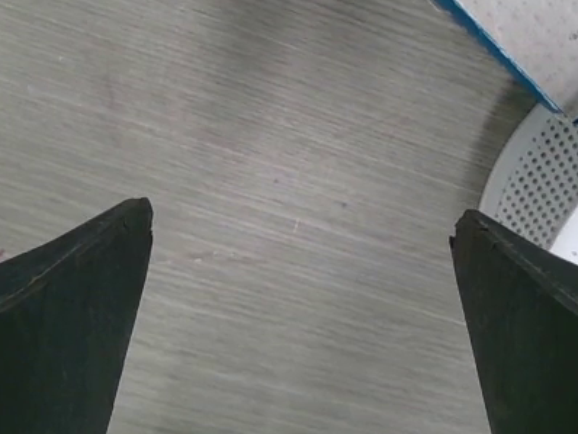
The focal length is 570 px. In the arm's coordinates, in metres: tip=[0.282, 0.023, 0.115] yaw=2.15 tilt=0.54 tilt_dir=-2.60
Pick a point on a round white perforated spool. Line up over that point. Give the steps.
Round white perforated spool: at (555, 163)
Spot straight below the gripper: (297, 112)
Offset right in the picture ≈ 0.116 m
Offset up in the picture ≈ -0.023 m
Picture right, in the arm's axes = (cos(yaw), sin(yaw)) = (cos(2.15), sin(2.15)) = (-0.547, 0.837)
Picture up, in the arm's axes = (-sin(yaw), cos(yaw)) = (-0.837, -0.547)
Move = offset right * picture right + offset up * picture up = 0.116 * (-0.547, 0.837) + (-0.023) * (-0.837, -0.547) = (-0.044, 0.110) m
New position = tip + move = (0.282, 0.023) + (-0.044, 0.110) = (0.238, 0.133) m
Distance to move = sqrt((-0.044)^2 + 0.110^2) = 0.118 m
Lined up before moving (within 0.02 m)? 0.118 >= 0.02, so no
